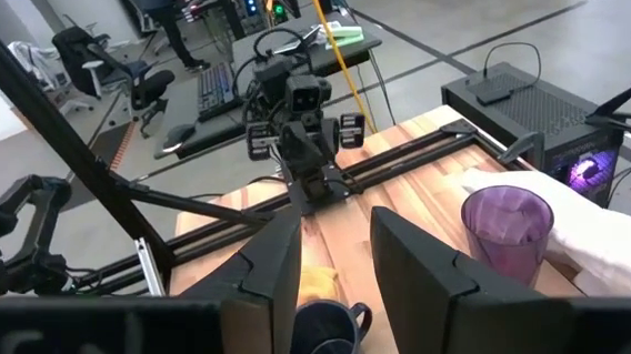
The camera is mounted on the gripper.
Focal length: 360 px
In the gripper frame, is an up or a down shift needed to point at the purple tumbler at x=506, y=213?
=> down
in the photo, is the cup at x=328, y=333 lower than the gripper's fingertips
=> yes
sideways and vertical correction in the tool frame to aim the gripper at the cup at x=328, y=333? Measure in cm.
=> right by 1.7 and down by 33.8
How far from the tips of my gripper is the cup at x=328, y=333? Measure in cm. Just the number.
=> 43.7
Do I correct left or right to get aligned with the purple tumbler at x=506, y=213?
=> right
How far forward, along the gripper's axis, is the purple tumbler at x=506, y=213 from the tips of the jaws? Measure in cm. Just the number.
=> 29.4
